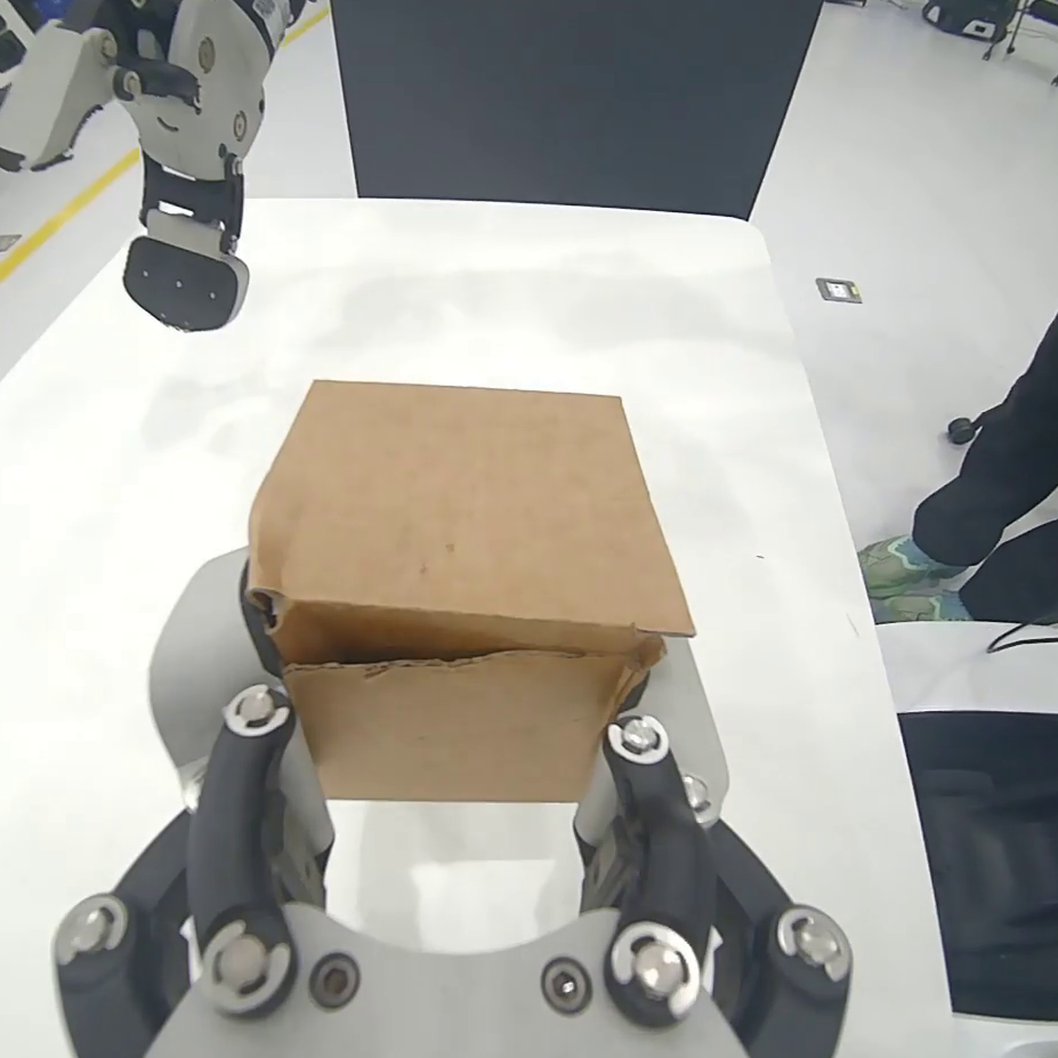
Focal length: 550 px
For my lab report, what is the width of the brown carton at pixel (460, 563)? 3.0 in
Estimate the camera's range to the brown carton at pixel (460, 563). 3.9 in
